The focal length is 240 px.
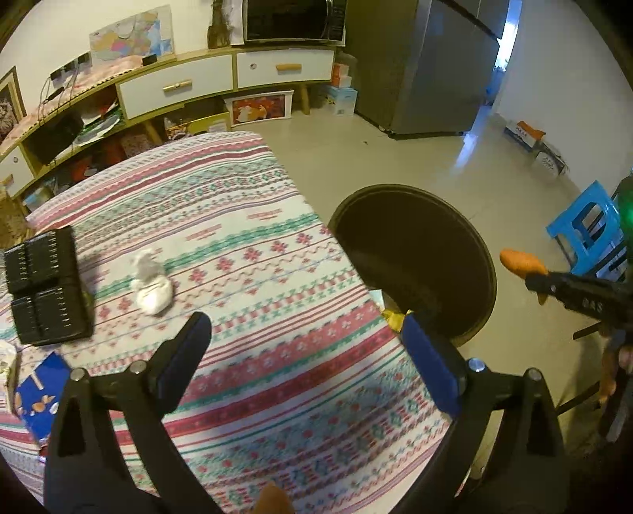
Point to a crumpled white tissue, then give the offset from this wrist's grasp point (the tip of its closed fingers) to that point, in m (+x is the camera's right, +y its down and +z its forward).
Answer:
(152, 285), offset (-0.132, -0.003, 0.048)

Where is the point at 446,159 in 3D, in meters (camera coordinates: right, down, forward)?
(0.717, -0.454, 1.034)

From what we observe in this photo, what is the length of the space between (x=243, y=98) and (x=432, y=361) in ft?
3.825

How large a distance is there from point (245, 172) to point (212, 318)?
0.207 m

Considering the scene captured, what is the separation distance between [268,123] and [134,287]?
3.591ft

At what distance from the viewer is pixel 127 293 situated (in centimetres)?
19.1

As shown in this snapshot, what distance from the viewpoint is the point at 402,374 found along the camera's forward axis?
0.568ft

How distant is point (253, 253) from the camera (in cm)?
23.1

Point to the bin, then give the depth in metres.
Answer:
[489, 269], 0.283 metres

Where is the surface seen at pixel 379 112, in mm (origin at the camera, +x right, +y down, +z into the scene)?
(375, -690, 1056)

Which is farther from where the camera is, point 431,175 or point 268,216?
point 431,175

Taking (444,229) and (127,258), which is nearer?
(127,258)

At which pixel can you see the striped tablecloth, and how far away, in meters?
[257, 237], 0.243 meters

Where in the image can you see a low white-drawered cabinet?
(178, 85)

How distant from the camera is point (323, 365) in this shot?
0.175 metres

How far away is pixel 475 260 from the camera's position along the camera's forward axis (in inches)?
12.45

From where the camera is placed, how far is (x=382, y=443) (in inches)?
5.37

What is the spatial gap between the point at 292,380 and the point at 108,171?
433 mm

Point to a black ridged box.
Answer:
(44, 285)

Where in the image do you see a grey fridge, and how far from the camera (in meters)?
(427, 67), 0.753 meters

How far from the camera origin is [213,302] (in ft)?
0.647

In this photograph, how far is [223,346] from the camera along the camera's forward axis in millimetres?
176

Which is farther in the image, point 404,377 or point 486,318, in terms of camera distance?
point 486,318
